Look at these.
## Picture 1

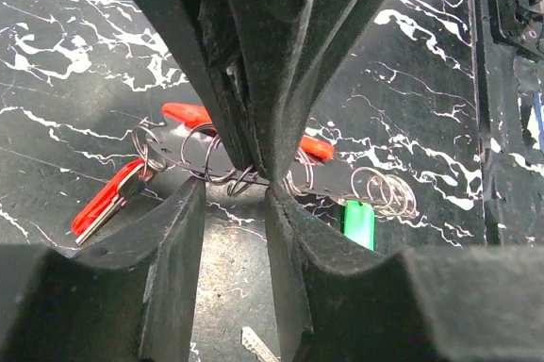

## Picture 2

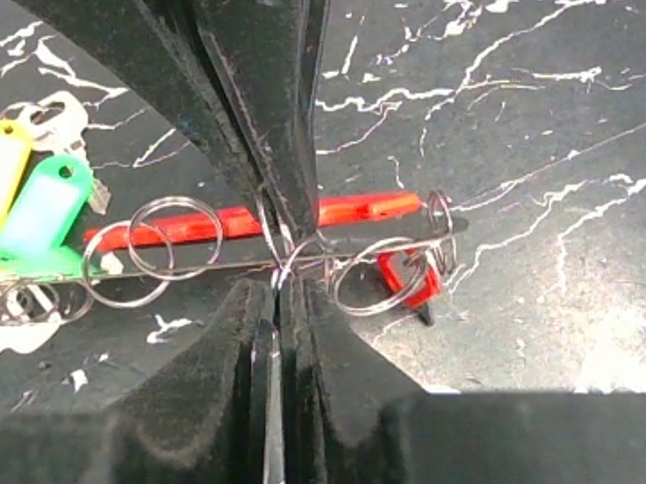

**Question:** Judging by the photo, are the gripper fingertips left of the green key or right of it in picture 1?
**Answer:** left

